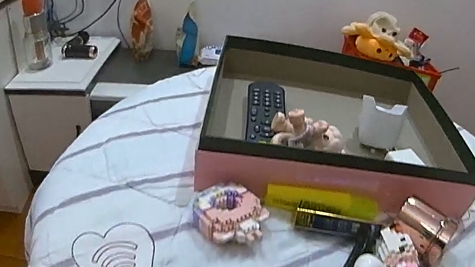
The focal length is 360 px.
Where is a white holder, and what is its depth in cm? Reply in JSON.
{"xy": [381, 125], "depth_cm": 37.1}
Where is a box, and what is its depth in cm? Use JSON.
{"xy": [323, 83], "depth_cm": 48.9}
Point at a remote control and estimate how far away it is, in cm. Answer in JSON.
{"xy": [265, 96], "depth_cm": 41.3}
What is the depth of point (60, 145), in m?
1.078
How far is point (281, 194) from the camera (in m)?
0.303
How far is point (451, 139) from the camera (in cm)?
36.5
